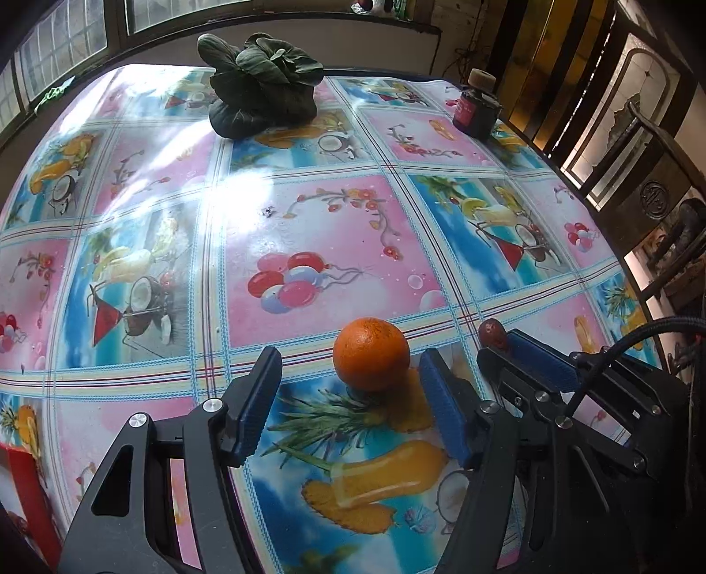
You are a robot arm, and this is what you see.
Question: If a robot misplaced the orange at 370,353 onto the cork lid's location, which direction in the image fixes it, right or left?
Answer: left

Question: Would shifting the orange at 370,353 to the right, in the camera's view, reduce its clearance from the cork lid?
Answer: yes

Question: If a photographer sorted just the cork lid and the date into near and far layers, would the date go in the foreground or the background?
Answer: the foreground

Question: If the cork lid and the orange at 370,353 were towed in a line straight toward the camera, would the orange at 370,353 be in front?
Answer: yes

